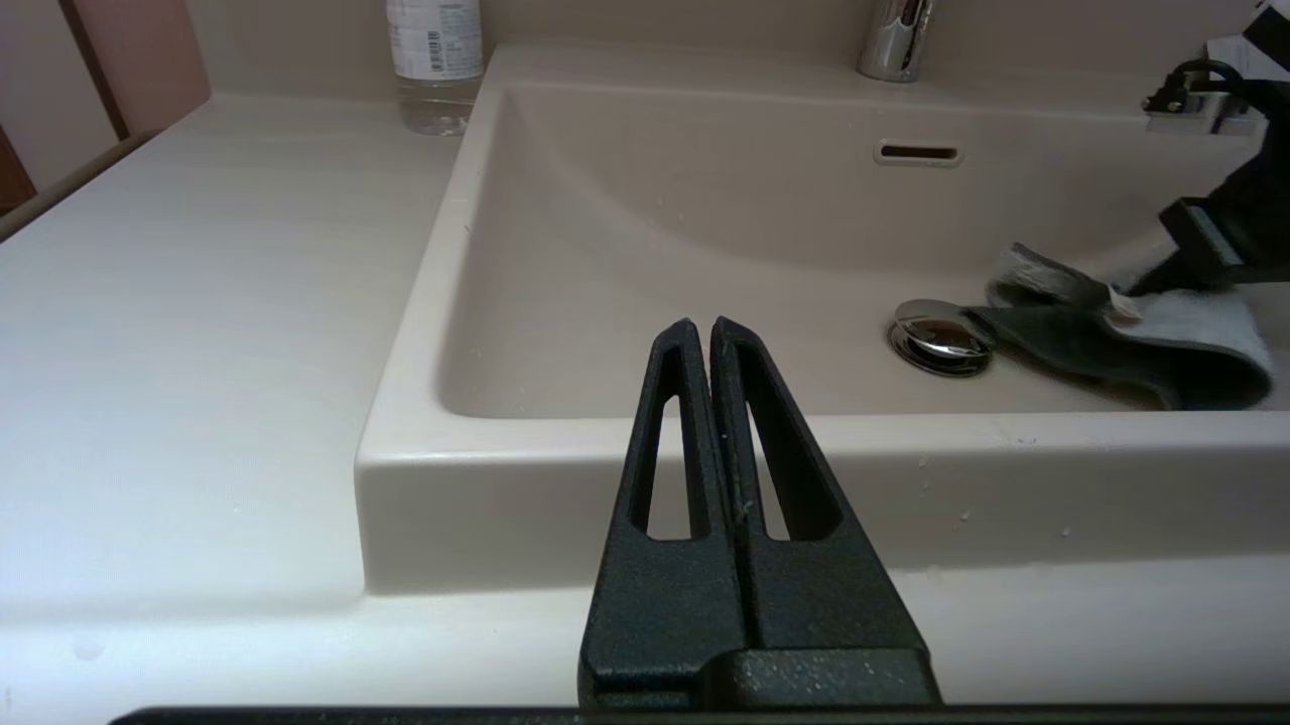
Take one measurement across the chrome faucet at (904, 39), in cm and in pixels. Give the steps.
Real size ≈ 4.4 cm
Endpoints: (869, 31), (924, 44)
Size in the image = √((924 - 869)² + (44 - 31)²) = 57 px
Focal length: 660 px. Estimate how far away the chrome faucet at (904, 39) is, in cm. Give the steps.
Distance from the camera = focal length × real size / size in the image = 660 × 4.4 / 57 = 50.9 cm
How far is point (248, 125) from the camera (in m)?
0.476
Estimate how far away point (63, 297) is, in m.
0.313
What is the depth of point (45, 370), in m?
0.276
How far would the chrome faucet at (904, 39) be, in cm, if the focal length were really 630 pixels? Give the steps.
Distance from the camera = focal length × real size / size in the image = 630 × 4.4 / 57 = 48.6 cm
